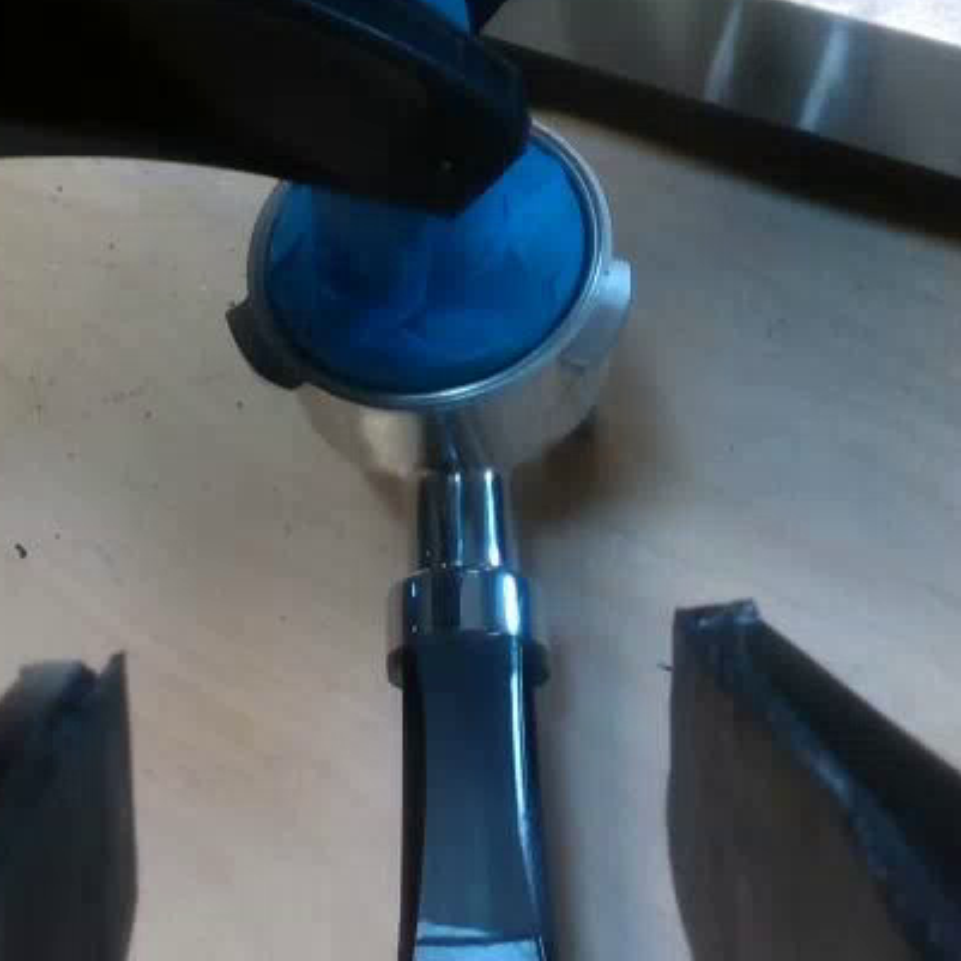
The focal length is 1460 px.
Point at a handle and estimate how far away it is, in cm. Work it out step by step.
Pixel: (475, 851)
Edge pixels: (405, 798), (537, 796)
Span in pixels = √((537 - 405)² + (798 - 796)²) = 132 px
Actual span ≈ 1.9 cm
Distance = focal length · actual span / span in pixels = 1460 · 1.9 / 132 = 21.0 cm
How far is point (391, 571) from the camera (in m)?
0.277
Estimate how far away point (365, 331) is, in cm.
22.8
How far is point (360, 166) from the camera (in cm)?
18.6
